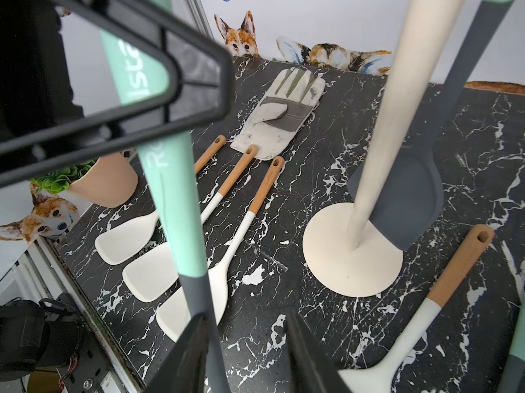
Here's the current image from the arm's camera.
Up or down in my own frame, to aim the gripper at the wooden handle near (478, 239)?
down

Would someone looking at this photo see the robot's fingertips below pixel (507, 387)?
no

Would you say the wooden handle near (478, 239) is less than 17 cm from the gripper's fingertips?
no

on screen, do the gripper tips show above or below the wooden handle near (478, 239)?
below

